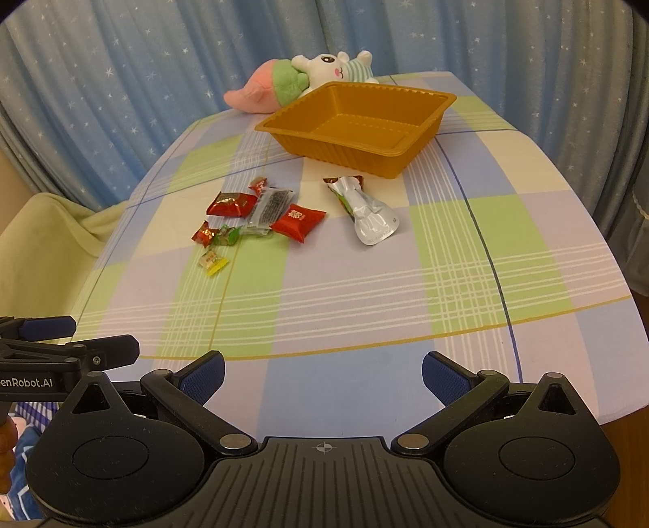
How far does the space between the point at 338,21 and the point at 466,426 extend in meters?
0.934

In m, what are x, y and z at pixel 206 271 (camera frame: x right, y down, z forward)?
(-0.149, -0.012, 0.368)

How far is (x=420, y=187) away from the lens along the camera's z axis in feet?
1.216

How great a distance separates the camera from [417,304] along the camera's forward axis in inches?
10.71

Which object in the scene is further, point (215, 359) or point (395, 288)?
point (395, 288)

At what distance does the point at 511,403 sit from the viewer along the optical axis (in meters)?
0.074

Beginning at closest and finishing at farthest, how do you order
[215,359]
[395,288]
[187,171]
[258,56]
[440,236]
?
[215,359] → [395,288] → [440,236] → [187,171] → [258,56]

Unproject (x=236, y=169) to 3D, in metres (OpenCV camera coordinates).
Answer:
(-0.161, -0.207, 0.520)

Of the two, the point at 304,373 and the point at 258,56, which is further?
the point at 258,56

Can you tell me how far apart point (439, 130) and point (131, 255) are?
572mm

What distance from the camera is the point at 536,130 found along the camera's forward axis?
736 mm

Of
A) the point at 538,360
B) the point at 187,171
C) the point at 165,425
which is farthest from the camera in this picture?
the point at 187,171

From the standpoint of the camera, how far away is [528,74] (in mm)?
609

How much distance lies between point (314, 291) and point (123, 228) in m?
0.471

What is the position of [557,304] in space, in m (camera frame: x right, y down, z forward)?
(0.223, 0.022, 0.227)

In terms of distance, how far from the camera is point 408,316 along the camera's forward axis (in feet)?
0.879

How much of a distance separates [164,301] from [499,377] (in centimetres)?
38.4

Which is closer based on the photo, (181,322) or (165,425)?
(165,425)

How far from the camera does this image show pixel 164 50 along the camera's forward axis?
0.653 meters

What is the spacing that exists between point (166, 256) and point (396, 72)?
805mm

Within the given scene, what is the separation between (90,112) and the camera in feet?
2.609

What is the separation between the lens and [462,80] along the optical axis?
0.760 m

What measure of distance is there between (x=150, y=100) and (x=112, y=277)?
2.504 ft
